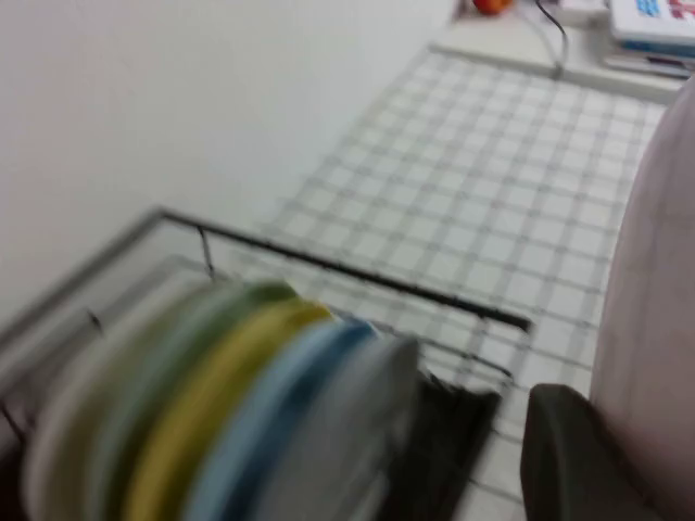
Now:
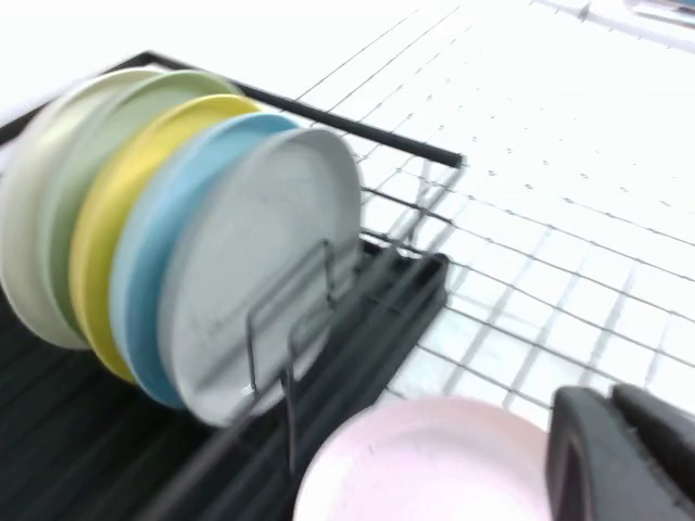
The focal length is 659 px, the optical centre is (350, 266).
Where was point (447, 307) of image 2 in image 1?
[498, 432]
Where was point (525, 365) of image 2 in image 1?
hidden
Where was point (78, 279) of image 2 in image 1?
out of view
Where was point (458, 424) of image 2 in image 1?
out of view
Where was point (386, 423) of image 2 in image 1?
out of view
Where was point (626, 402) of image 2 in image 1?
on the gripper
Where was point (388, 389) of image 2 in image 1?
out of view
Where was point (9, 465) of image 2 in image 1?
out of view
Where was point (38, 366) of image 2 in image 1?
out of view
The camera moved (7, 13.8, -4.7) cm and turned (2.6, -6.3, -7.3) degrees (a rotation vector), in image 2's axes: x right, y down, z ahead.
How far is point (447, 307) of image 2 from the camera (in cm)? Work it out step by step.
In image 1: (498, 432)
Lens distortion: small
Without the rotation = (498, 432) rotated by (-2.6, 6.3, 7.3) degrees = (553, 493)
Parallax in y = 493 - 307 = 186 px
Pixels from centre = 493 - 266 = 227 px
Depth = (focal length · move down - pixels from centre · move ahead) / parallax = (659 · 13.8 - 227 · (-4.7)) / 186 = (9094.2 - (-1066.9)) / 186 = 10161.1 / 186 = 54.6 cm
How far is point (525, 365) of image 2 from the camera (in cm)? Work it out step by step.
In image 1: hidden, so can't triangulate
Estimated depth ≈ 50.3 cm
